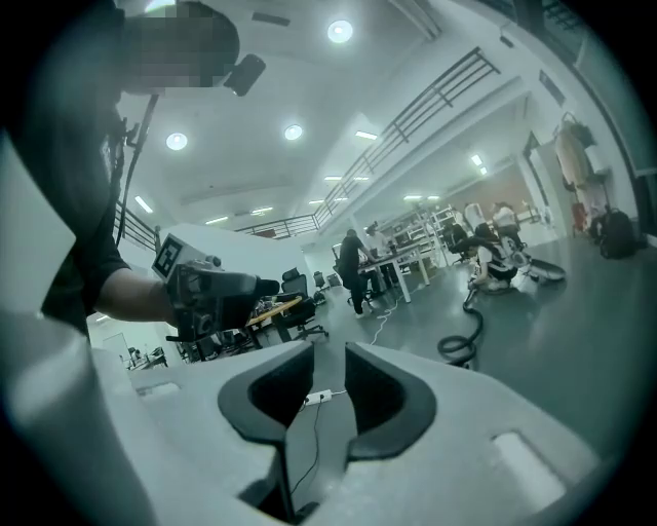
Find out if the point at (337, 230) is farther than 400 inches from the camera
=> no
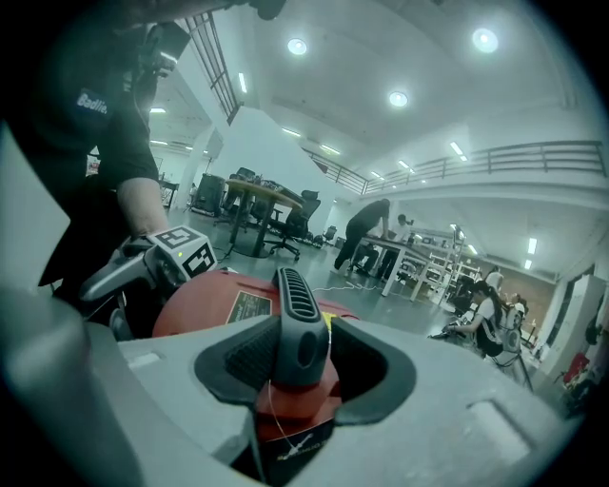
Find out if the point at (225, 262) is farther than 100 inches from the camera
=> no
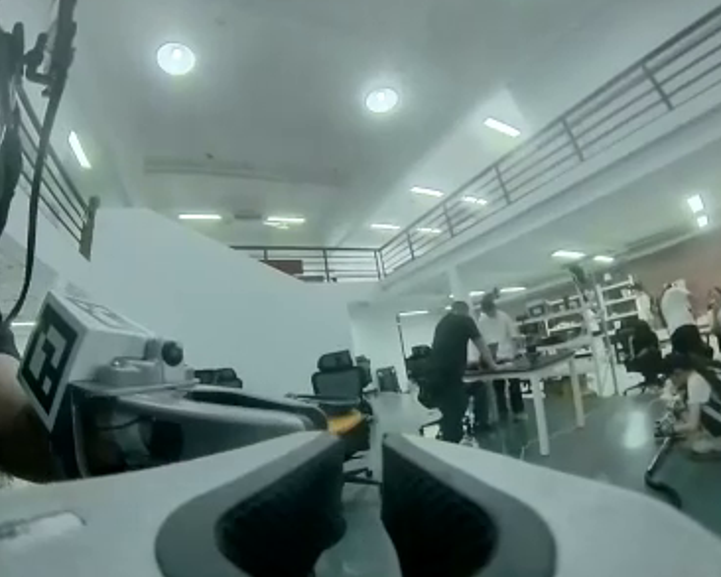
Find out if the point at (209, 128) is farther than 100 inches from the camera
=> yes
